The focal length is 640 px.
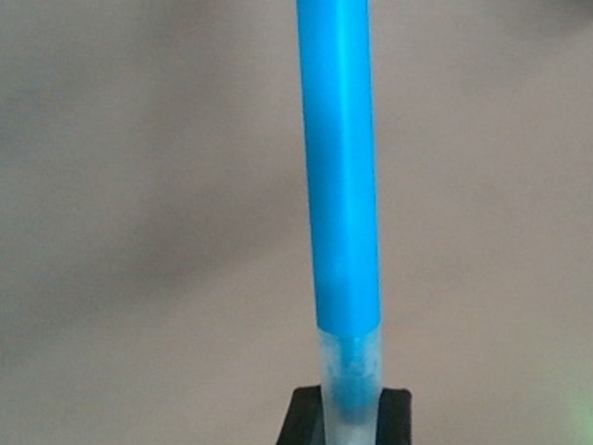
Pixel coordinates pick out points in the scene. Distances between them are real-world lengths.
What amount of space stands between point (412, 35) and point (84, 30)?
12.5cm

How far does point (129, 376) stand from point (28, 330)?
5.3cm

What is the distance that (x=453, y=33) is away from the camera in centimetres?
25.9

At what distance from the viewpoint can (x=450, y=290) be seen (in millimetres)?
342

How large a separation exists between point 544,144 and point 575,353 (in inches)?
6.53

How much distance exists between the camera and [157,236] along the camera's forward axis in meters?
0.291

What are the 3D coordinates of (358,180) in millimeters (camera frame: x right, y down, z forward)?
(13, -9, 130)

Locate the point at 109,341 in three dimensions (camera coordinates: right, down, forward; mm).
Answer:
(-87, 56, 319)

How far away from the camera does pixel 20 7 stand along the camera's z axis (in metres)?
0.231

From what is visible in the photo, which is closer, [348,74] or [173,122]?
[348,74]

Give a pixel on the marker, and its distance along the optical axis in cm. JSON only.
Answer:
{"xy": [336, 172], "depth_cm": 12.8}

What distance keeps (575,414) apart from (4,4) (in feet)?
1.360

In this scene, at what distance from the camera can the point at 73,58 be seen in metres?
0.243

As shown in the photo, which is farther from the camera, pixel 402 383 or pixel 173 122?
pixel 402 383

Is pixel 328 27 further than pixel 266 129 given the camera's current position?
No

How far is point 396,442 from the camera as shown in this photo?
0.431ft

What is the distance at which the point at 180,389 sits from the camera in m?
0.345

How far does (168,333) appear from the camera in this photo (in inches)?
12.72
